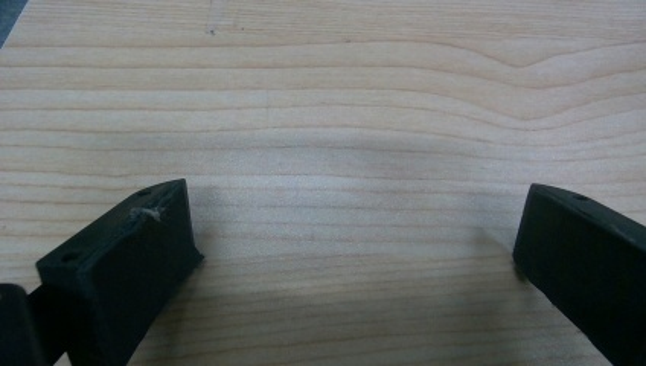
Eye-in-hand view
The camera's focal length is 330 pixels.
Question: What depth would a depth sensor at the camera report for the spot at x=316, y=151?
[a] 4.4 inches [b] 2.8 inches [c] 6.9 inches
Answer: a

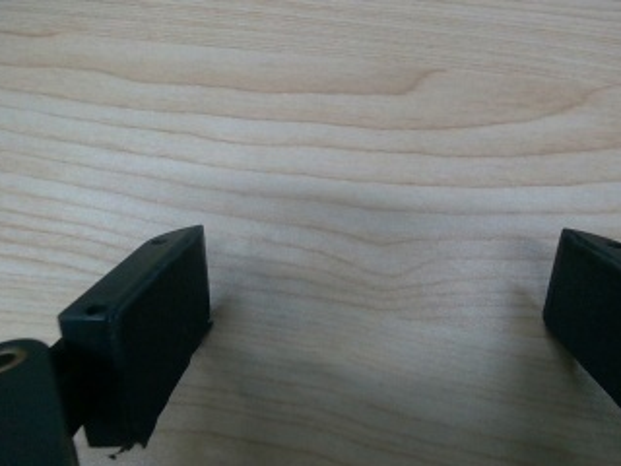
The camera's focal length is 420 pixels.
Question: What depth would a depth sensor at the camera report for the spot at x=282, y=336?
[a] 40.2 inches [b] 8.6 inches [c] 4.0 inches [d] 18.6 inches
Answer: c

